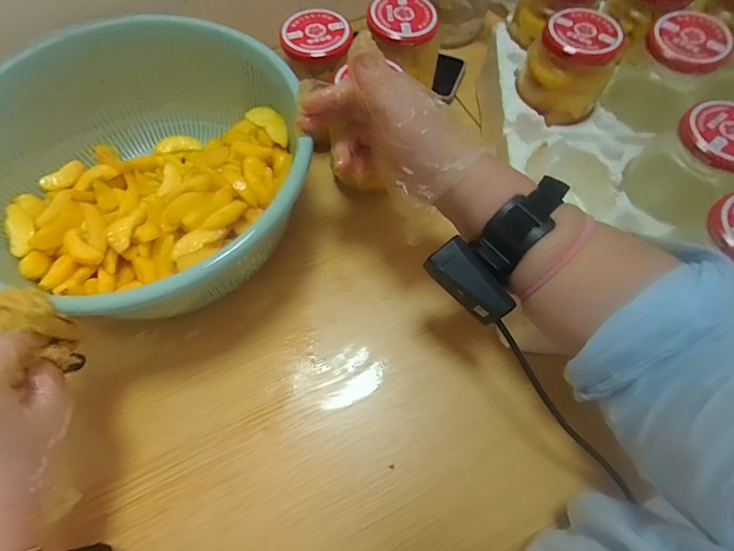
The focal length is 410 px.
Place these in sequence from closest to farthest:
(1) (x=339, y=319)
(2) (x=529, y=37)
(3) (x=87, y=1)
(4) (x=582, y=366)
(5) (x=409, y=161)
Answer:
(4) (x=582, y=366)
(5) (x=409, y=161)
(1) (x=339, y=319)
(2) (x=529, y=37)
(3) (x=87, y=1)

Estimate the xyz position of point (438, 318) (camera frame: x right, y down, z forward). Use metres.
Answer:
(0.069, 0.043, 0.403)

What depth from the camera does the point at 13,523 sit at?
0.730ft

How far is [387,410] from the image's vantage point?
1.214ft

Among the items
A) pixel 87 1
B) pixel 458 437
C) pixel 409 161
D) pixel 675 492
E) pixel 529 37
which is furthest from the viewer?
pixel 87 1

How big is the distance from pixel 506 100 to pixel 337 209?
20.9cm

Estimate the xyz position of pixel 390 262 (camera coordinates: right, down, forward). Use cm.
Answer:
(2.4, -1.2, 42.9)

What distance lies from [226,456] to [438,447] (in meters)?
0.187

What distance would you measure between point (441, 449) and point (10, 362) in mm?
323

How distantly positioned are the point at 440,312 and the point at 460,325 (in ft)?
0.073

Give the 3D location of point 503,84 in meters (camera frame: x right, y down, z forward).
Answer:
(0.144, -0.202, 0.462)

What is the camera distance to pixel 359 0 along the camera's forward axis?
0.565 meters

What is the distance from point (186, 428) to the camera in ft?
1.180

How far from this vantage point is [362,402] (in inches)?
14.63

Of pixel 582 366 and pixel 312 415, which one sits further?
pixel 312 415

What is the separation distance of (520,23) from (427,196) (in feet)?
1.024

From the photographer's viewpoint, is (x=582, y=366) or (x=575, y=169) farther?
(x=575, y=169)

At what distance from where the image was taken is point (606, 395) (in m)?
0.299

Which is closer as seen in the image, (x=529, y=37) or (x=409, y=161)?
(x=409, y=161)

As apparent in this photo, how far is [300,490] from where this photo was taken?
0.338m

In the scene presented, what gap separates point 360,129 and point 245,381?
9.96 inches

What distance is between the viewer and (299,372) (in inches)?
15.34

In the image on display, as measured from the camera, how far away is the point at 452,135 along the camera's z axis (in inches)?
12.57
